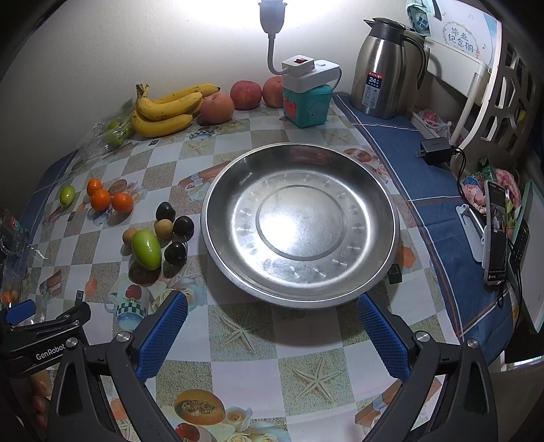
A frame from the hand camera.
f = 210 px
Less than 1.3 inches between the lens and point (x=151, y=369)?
no
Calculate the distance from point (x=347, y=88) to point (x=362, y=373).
25.3 inches
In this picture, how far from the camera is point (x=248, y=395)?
6.1 inches
